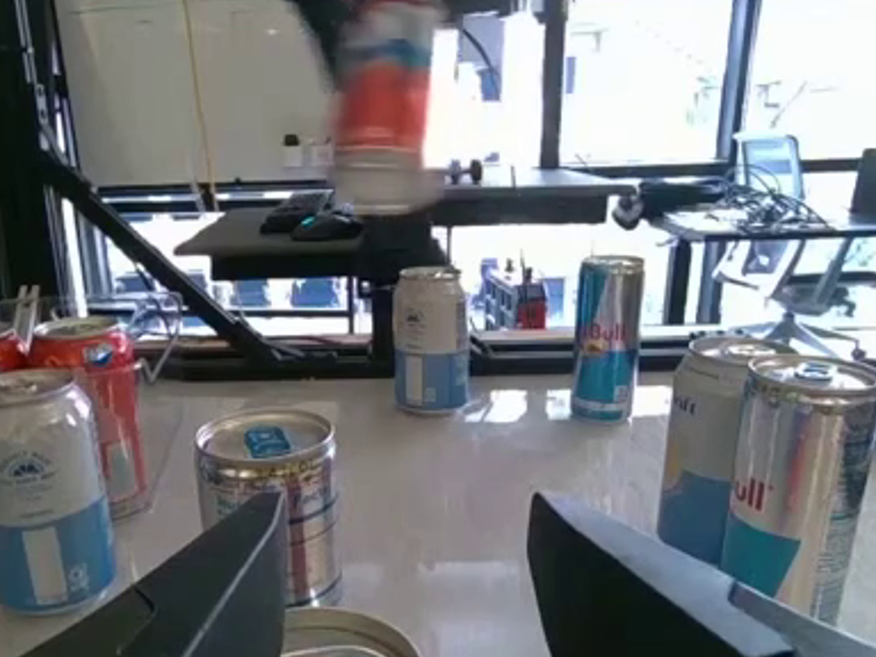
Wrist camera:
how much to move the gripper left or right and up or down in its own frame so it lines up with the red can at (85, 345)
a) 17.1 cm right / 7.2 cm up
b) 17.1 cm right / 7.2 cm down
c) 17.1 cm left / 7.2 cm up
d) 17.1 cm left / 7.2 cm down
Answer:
d
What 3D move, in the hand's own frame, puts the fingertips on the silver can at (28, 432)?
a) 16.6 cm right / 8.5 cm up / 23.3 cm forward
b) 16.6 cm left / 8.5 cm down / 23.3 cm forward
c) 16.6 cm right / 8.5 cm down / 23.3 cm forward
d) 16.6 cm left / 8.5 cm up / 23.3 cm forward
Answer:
b
